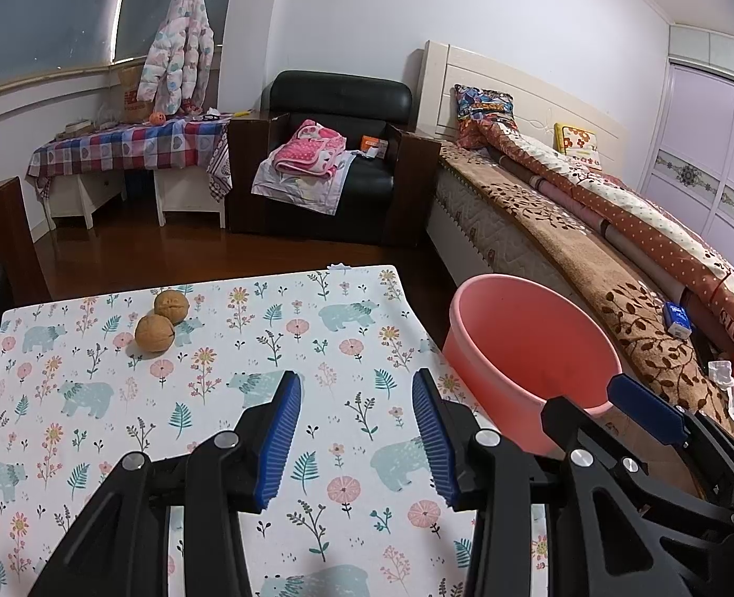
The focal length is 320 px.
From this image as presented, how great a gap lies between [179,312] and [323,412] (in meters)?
0.168

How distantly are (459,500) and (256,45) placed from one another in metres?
2.098

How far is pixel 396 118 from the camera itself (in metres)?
1.631

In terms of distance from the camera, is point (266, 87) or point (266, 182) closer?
point (266, 182)

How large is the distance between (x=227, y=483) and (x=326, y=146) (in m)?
1.452

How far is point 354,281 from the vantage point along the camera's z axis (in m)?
0.382

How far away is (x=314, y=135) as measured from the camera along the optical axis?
139.3 centimetres

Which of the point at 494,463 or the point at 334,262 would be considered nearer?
the point at 494,463

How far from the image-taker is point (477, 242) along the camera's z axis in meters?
1.006

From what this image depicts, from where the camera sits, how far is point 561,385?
15.24 inches

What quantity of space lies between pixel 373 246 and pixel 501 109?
3.797 feet

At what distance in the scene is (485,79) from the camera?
154.6cm

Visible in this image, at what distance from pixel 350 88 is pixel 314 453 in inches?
72.26

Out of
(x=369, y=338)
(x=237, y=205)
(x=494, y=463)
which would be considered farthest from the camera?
(x=237, y=205)

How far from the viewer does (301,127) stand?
140.8 centimetres

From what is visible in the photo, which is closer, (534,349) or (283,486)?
(283,486)

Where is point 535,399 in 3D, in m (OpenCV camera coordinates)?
(0.138, 0.082, 0.231)

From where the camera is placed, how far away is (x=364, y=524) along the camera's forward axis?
0.176m

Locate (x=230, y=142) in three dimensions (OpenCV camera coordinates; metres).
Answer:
(-0.571, -0.659, 1.167)

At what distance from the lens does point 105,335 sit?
24.8 centimetres

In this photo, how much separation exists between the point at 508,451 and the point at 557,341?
401mm

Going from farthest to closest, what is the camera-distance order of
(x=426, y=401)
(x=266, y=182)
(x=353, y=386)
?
(x=266, y=182), (x=353, y=386), (x=426, y=401)

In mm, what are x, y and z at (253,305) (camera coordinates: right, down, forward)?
(-119, 8, 326)
